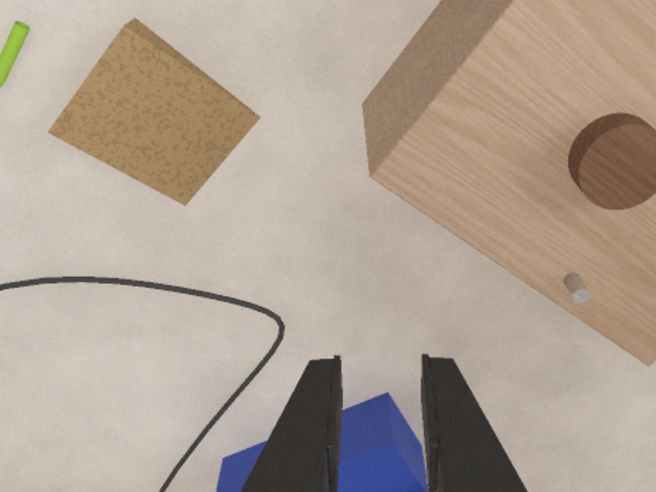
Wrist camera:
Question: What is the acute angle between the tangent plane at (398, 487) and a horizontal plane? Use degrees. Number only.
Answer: 0

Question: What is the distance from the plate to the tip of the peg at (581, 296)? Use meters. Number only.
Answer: 0.01

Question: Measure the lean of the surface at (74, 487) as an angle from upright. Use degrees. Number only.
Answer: 90

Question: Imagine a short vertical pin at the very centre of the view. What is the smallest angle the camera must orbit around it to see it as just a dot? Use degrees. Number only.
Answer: 30

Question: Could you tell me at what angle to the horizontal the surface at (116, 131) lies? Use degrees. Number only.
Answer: 14

